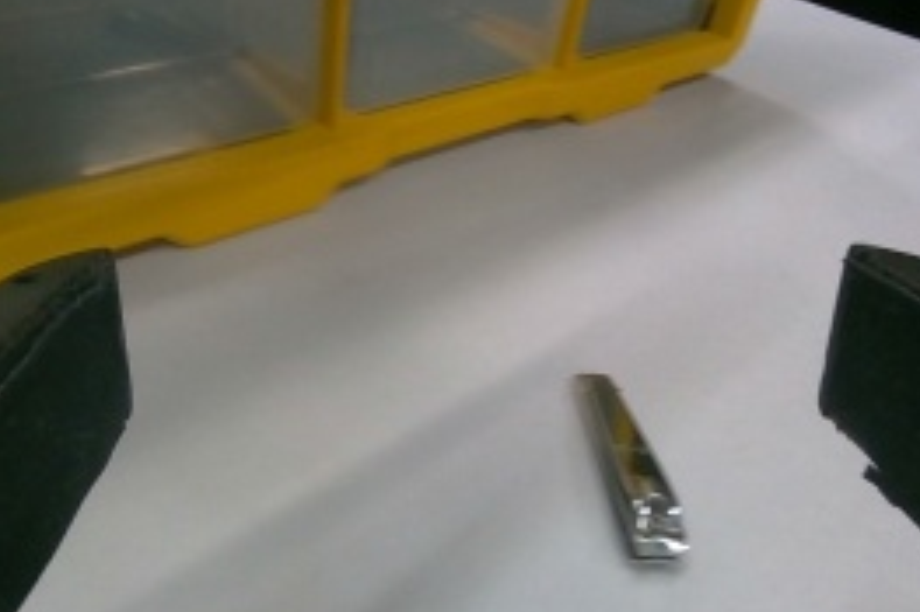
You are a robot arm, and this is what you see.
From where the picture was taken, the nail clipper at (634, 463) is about 17.9 centimeters away.
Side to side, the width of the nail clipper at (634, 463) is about 1.3 centimeters.
